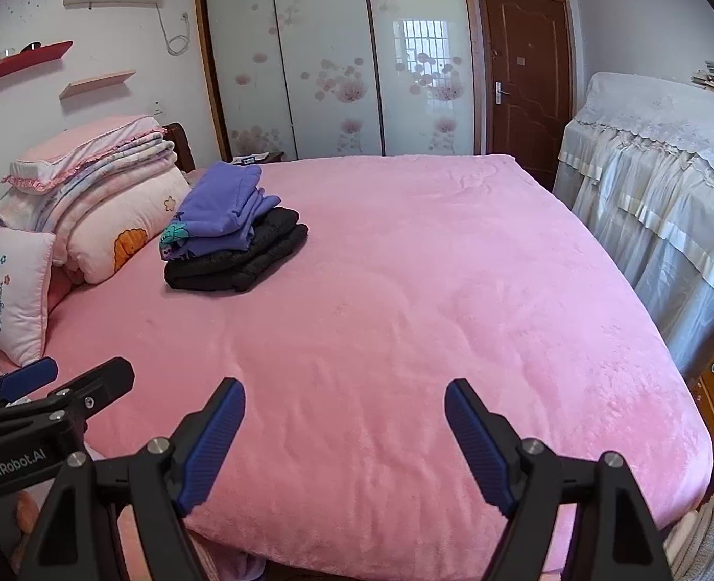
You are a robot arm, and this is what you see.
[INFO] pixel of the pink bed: <421, 304>
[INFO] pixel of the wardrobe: <339, 53>
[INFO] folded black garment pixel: <237, 260>
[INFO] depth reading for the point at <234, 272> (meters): 0.640
